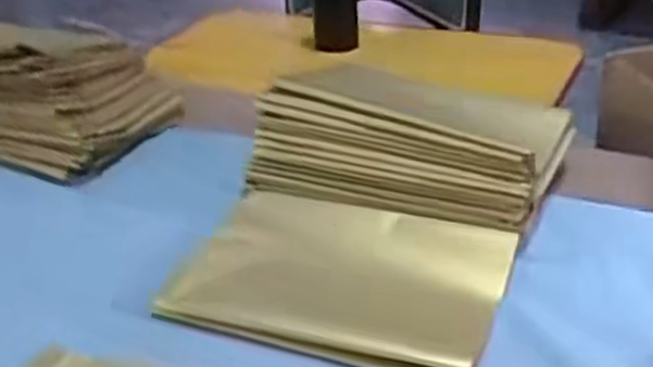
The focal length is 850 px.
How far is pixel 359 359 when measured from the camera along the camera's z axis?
1.968 ft

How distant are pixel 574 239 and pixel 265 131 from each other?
0.292 meters

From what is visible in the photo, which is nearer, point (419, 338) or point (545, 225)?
point (419, 338)

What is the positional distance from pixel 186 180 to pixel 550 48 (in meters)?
0.593

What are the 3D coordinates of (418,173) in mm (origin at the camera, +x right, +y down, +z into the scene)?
(80, -9, 728)

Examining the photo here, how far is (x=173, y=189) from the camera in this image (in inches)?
32.97

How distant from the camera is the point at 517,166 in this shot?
689mm

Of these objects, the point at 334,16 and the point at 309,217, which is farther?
the point at 334,16

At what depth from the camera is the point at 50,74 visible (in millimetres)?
867

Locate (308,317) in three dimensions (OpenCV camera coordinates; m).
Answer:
(-0.014, 0.100, 0.630)

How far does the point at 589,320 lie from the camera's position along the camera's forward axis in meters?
0.643

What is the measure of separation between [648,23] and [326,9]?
1.576 m

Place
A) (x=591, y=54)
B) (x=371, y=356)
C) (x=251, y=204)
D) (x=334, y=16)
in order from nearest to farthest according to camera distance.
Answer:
(x=371, y=356)
(x=251, y=204)
(x=334, y=16)
(x=591, y=54)

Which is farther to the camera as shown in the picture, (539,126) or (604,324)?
(539,126)

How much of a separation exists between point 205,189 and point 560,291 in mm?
362

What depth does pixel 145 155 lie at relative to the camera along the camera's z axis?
0.847 metres

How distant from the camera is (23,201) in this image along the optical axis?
2.677ft

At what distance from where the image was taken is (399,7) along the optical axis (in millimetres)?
1301

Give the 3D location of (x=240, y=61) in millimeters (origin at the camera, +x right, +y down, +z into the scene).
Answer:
(-119, -170, 1188)

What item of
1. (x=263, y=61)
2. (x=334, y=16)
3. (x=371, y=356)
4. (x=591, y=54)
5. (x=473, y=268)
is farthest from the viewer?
(x=591, y=54)

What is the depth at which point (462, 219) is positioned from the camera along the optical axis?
71.6 cm

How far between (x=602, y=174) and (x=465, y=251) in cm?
22.2

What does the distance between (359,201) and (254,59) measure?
0.490m
